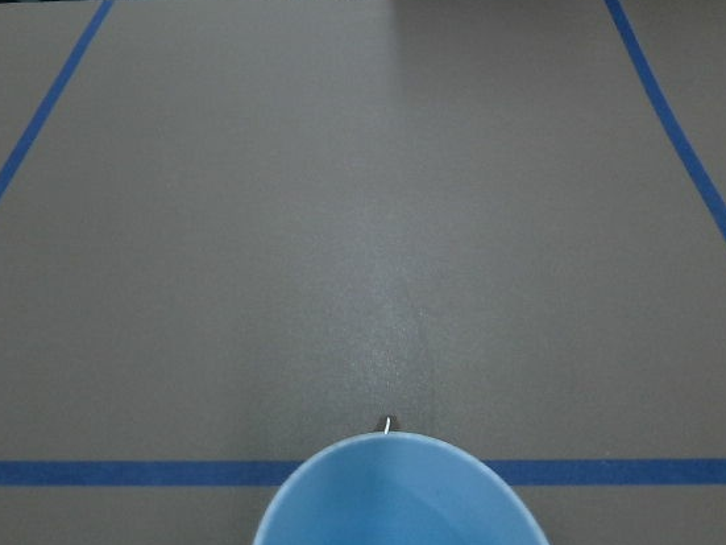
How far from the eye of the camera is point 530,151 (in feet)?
1.165

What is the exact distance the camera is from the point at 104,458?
237mm

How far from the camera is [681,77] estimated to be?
15.77 inches

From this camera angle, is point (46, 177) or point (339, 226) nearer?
point (339, 226)

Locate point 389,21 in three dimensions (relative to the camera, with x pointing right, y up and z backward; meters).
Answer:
(0.020, 0.188, -0.456)

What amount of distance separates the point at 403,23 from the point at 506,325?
0.277 metres

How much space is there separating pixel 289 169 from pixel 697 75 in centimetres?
27.4

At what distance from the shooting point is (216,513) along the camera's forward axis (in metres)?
0.222

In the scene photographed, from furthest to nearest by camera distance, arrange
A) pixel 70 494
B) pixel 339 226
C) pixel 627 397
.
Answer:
pixel 339 226, pixel 627 397, pixel 70 494

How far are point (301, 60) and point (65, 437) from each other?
0.960ft

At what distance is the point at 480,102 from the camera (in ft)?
1.270

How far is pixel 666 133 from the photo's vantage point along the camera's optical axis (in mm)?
363

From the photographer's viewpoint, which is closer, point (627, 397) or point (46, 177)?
point (627, 397)

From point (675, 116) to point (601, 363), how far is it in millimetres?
194

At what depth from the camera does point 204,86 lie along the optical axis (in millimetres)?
406

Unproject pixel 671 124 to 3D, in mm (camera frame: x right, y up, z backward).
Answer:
(184, 88, -368)

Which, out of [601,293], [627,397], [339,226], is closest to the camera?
[627,397]

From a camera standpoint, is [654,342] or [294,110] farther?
[294,110]

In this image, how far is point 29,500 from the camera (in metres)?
0.226

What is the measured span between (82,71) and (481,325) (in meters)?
0.334

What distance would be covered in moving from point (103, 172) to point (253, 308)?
0.466 ft

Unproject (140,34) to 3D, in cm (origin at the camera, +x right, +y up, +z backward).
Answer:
(-16.8, 17.9, -45.2)

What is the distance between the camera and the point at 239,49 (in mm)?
436
